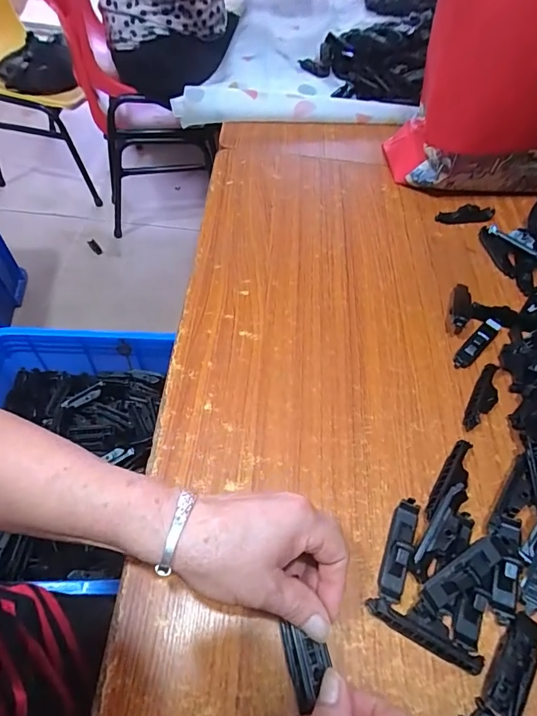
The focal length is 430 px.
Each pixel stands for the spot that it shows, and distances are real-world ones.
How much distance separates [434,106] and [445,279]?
223mm

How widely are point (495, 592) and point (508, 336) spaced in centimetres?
26.4

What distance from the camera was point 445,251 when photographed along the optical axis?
539mm

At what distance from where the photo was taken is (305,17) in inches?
35.79

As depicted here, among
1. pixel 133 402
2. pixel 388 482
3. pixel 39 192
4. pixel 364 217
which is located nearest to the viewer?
pixel 388 482

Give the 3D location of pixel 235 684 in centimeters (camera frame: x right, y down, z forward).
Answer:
(-2.2, 21.7, 28.3)

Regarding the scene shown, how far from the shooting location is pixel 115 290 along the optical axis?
49.15 inches

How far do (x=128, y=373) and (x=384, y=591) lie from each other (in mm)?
641

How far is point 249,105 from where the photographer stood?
0.641 metres

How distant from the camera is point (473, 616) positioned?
31.3cm

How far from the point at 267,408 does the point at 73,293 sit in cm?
104.2

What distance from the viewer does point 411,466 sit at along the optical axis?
1.246 feet

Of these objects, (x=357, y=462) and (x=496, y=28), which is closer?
(x=357, y=462)

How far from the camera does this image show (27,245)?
123.5 cm

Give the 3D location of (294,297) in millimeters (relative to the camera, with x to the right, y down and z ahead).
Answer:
(29, -67, 476)

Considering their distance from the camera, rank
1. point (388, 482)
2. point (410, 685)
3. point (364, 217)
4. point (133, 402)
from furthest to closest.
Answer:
1. point (133, 402)
2. point (364, 217)
3. point (388, 482)
4. point (410, 685)

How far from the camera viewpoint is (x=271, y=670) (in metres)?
0.289

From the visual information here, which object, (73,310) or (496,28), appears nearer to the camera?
(496,28)

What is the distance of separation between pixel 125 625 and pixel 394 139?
674mm

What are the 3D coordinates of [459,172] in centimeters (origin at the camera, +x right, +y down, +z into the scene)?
(24.9, -24.2, 55.4)

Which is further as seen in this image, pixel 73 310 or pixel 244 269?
pixel 73 310

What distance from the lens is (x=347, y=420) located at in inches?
15.71

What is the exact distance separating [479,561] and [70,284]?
122.8 centimetres
